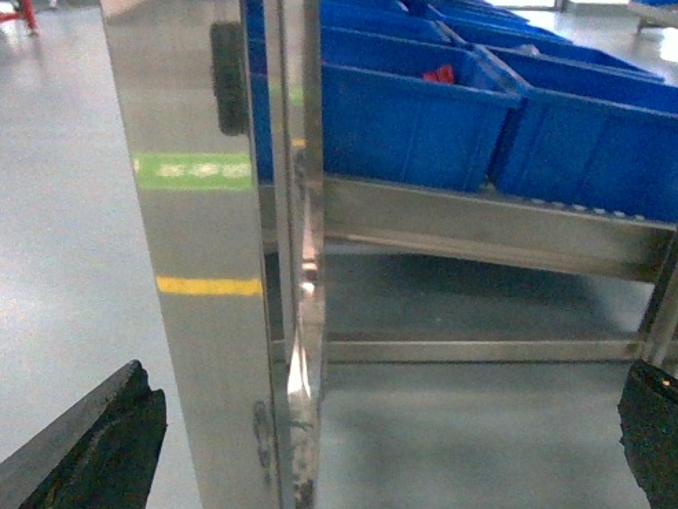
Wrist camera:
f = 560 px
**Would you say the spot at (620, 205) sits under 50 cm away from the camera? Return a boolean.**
false

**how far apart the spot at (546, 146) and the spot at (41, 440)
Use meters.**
The direct distance between the spot at (546, 146) and the spot at (41, 440) works out to 0.880 m.

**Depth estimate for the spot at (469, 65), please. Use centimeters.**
The range from the camera to the spot at (469, 65) is 104.2 cm.

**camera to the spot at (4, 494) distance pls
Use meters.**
The spot at (4, 494) lies at roughly 0.067 m from the camera.

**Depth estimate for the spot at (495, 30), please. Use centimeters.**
The spot at (495, 30) sits 148.5 cm from the camera.

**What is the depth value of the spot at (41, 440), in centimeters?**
The spot at (41, 440) lies at roughly 7.5 cm from the camera.

